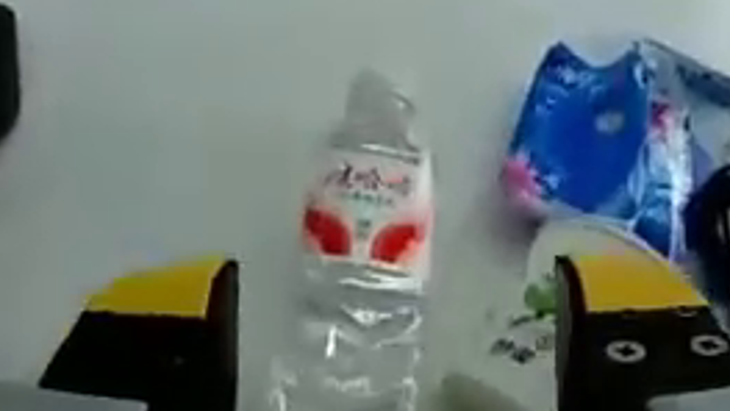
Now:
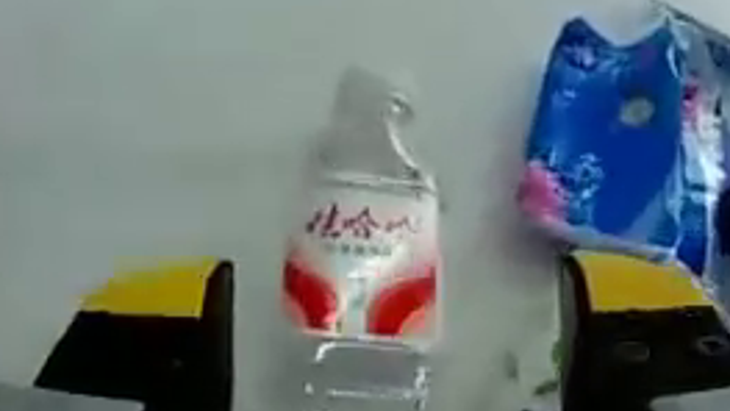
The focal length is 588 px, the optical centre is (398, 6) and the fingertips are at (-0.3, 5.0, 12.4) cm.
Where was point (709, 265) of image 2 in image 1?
[674, 252]
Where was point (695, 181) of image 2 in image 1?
[661, 181]
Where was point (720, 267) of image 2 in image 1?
[686, 258]
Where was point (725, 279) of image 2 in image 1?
[692, 268]
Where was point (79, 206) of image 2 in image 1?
[129, 176]
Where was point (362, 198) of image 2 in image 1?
[370, 158]
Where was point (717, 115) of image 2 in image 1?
[686, 129]
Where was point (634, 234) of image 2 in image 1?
[601, 213]
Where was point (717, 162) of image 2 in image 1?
[686, 170]
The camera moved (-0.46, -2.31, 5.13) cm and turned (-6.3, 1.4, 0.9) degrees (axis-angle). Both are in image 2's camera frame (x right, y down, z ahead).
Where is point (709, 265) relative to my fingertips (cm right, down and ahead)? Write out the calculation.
In image 1: (674, 252)
Lens distortion: too large to triangulate
Depth ≈ 21.7 cm
Right of the camera ≈ 13.9 cm
Down from the camera ≈ 11.6 cm
Offset = (right, down, depth) - fingertips = (13.9, 11.6, 21.7) - (-0.3, 5.0, 12.4) = (14.2, 6.6, 9.3) cm
If I closed now, would that point be between the fingertips? no
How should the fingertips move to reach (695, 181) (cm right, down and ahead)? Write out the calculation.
In image 1: (661, 181)
Lens distortion: large, but it has little effect on this depth
Without the rotation = (661, 181) rotated by (6.3, -1.4, -0.9) degrees = (640, 107)
Parallax in y = 107 - 181 = -74 px
Pixels from centre = 107 - 6 = 101 px
Depth = (focal length * move down - pixels from centre * move ahead) / parallax = (588 * (-2.31) - 101 * 5.13) / (-74) = (-1358.28 - 518.13) / (-74) = -1876.41 / (-74) = 25.4 cm
Right of the camera ≈ 14.7 cm
Down from the camera ≈ 8.7 cm
Offset = (right, down, depth) - fingertips = (14.7, 8.7, 25.4) - (-0.3, 5.0, 12.4) = (15.0, 3.7, 13.0) cm
If I closed now, would that point be between the fingertips? no
